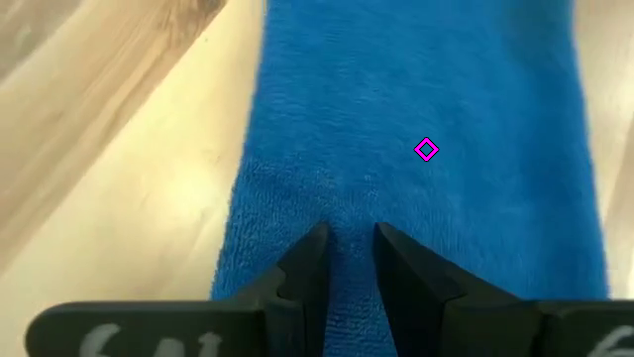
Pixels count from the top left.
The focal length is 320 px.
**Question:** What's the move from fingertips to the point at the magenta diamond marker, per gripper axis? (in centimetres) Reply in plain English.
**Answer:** The point at the magenta diamond marker is 2.9 centimetres right, 2.7 centimetres up and 1.7 centimetres forward.

